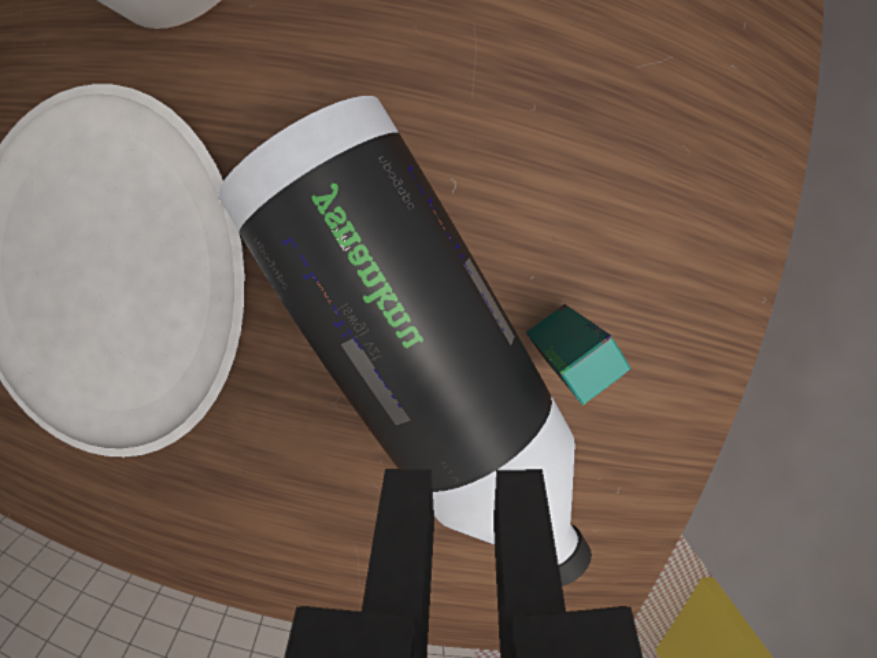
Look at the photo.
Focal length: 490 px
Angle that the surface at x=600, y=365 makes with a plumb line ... 90°
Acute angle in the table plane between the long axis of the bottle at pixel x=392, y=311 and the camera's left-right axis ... 59°
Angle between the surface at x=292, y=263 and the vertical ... 61°
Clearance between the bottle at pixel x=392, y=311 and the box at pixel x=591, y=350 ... 5 millimeters
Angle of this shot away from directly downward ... 14°
